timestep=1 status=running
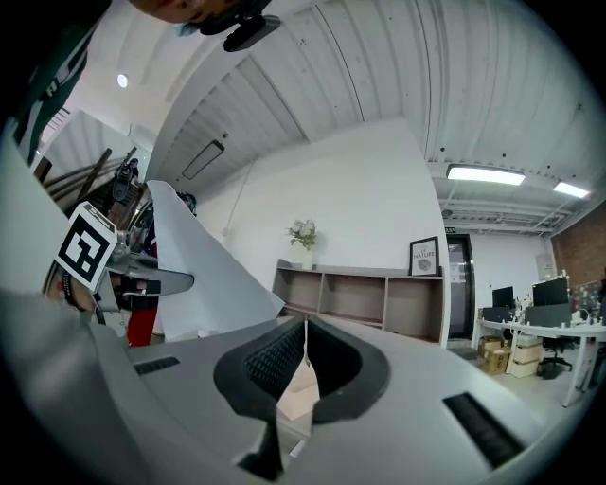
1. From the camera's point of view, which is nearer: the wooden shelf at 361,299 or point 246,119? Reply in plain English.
The wooden shelf at 361,299, I think.
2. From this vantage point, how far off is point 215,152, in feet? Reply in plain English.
5.1 feet or so.
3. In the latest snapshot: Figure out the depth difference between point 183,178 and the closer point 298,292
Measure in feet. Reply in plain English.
5.1 feet.
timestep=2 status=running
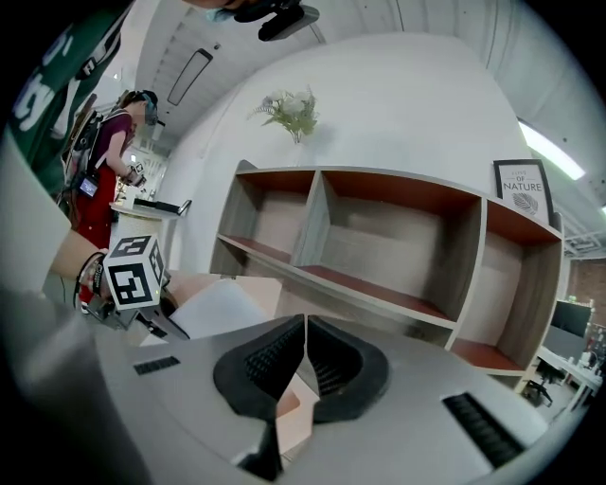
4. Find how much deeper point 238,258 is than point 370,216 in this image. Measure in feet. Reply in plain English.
Depth difference is 0.6 feet.
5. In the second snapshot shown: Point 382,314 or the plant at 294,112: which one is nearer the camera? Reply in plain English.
Pretty sure it's point 382,314.
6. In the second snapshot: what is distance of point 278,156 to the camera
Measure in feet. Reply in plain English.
It's roughly 1.8 feet from the lens.
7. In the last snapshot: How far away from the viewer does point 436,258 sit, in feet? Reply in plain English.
About 0.9 feet from the camera.
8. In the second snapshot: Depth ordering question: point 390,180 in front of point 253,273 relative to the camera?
yes
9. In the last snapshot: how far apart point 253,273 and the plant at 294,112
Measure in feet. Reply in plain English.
Approximately 1.9 feet.
